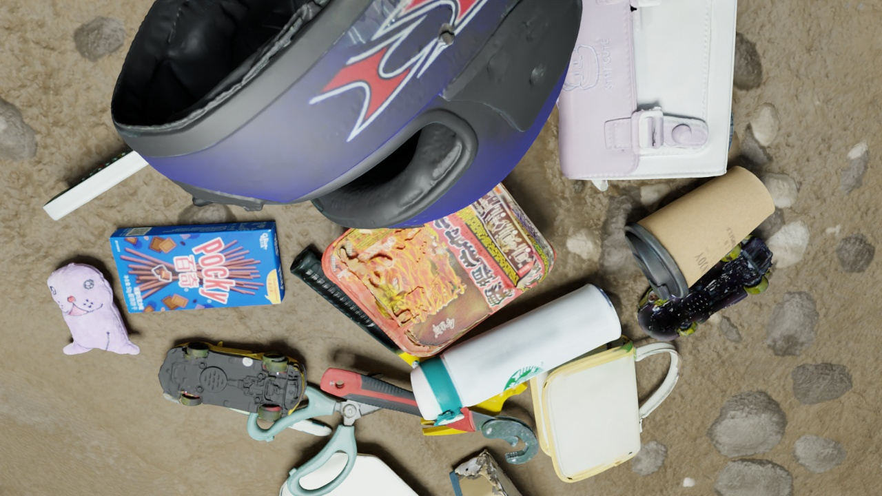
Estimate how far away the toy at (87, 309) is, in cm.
64.5
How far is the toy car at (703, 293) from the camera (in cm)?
69.4
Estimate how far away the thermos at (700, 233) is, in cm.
64.2
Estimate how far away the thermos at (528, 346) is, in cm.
66.7
